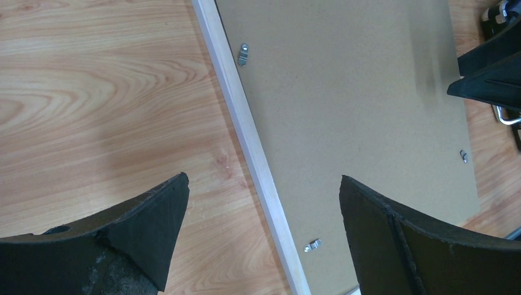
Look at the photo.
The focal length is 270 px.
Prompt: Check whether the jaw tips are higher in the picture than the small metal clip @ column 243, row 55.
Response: No

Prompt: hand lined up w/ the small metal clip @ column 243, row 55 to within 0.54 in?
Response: No

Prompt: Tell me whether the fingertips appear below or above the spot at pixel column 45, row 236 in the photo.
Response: Above

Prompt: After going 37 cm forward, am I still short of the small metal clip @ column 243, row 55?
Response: No

